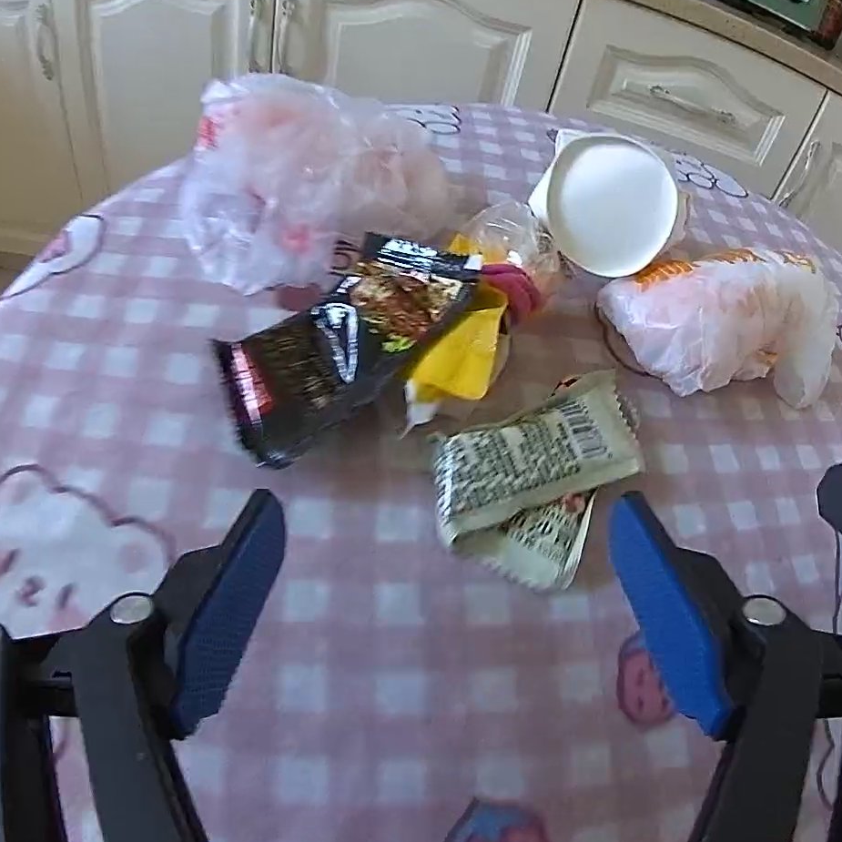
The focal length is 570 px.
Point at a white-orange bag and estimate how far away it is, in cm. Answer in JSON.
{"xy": [720, 319], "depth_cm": 18.1}
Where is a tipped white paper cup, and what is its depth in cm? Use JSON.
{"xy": [611, 205], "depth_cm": 19.9}
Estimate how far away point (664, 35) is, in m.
0.64
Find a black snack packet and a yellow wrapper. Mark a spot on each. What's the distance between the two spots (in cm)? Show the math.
Black snack packet: at (347, 346), depth ≈ 17.9 cm
Yellow wrapper: at (461, 355), depth ≈ 16.2 cm
Gap in the image plane ≈ 3.6 cm
Depth gap = 17.9 - 16.2 = 1.7 cm
Distance = sqrt(gap in the image plane^2 + depth gap^2) = sqrt(3.6^2 + 1.7^2) = 4.0 cm
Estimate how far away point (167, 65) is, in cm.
71.3
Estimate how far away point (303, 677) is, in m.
0.12
